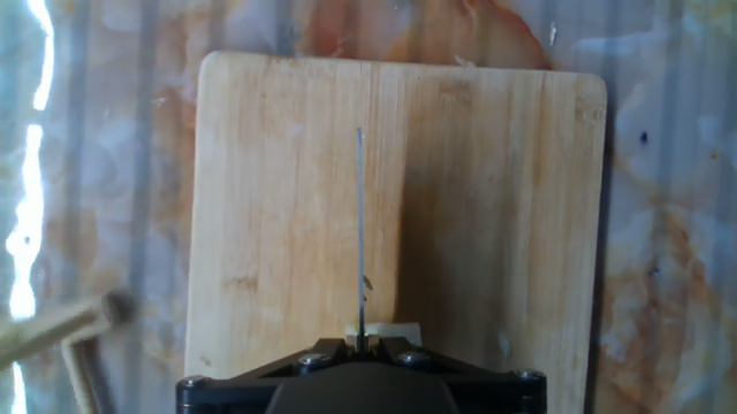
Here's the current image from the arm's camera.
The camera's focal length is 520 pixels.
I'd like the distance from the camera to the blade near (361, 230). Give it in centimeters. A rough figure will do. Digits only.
30

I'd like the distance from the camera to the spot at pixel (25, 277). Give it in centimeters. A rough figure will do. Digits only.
31

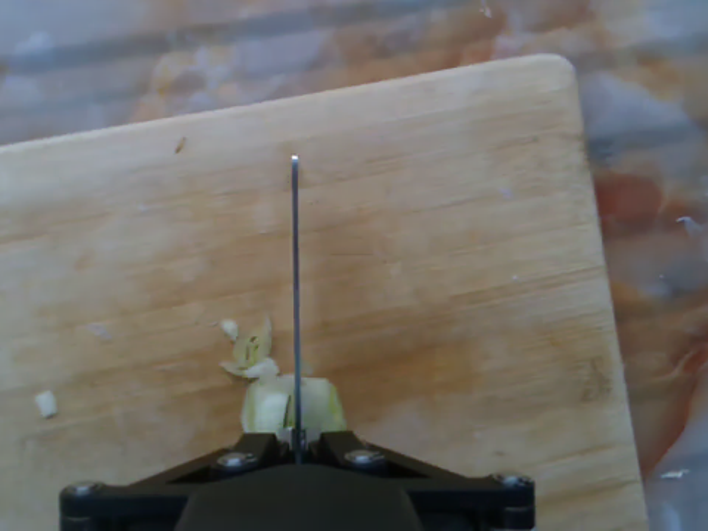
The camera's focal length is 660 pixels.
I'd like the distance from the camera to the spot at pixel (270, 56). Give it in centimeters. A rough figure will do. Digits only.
27

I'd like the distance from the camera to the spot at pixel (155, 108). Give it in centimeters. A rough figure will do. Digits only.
27

